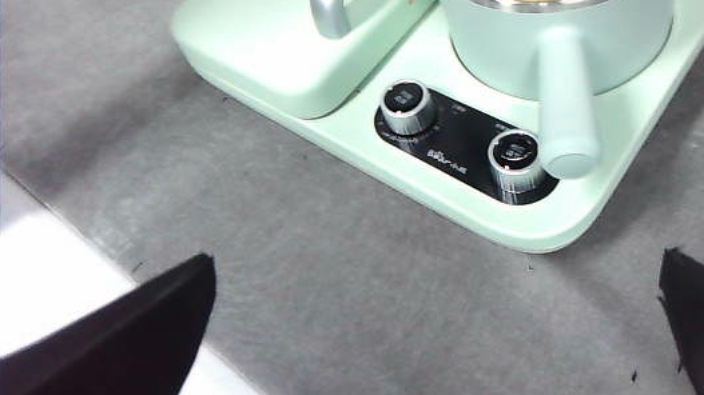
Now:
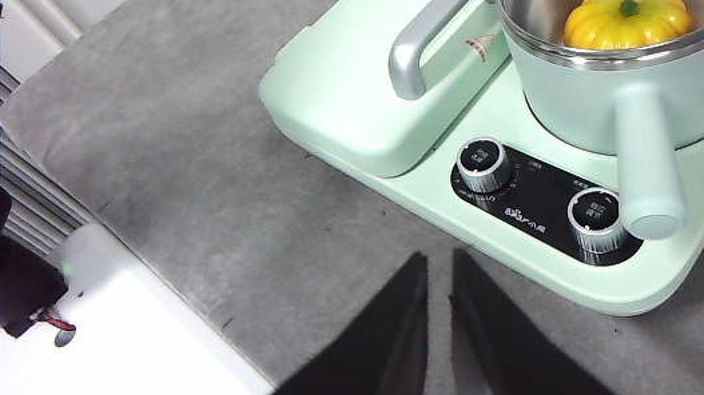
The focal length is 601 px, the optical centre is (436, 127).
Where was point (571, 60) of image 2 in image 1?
[497, 1]
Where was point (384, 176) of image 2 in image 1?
[305, 118]
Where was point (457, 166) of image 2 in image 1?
[381, 108]
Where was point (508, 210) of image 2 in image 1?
[430, 151]
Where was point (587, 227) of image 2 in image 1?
[506, 167]
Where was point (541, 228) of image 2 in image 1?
[463, 170]
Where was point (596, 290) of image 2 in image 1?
[512, 228]
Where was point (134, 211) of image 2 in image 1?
[34, 153]
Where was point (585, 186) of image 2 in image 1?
[507, 128]
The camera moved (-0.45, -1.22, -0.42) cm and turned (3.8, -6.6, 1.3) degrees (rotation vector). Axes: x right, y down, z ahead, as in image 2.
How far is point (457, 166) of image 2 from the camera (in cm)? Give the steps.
Same point in image 1: (381, 108)
Lens distortion: small
Without the rotation = (381, 108) rotated by (-3.8, 6.6, -1.3) degrees = (450, 148)
Shift in y = 148 − 166 = -18 px
Pixels from centre = 148 − 127 = 21 px
Depth = (focal length × move down − pixels from centre × move ahead) / shift = (601 × (-1.22) − 21 × (-0.42)) / (-18) = (-733.22 − (-8.82)) / (-18) = -724.4 / (-18) = 40.2 cm
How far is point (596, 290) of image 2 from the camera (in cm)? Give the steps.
Same point in image 1: (512, 228)
Lens distortion: small
Without the rotation = (512, 228) rotated by (-3.8, 6.6, -1.3) degrees = (588, 270)
Shift in y = 270 − 290 = -20 px
Pixels from centre = 270 − 127 = 143 px
Depth = (focal length × move down − pixels from centre × move ahead) / shift = (601 × (-1.22) − 143 × (-0.42)) / (-20) = (-733.22 − (-60.06)) / (-20) = -673.16 / (-20) = 33.7 cm
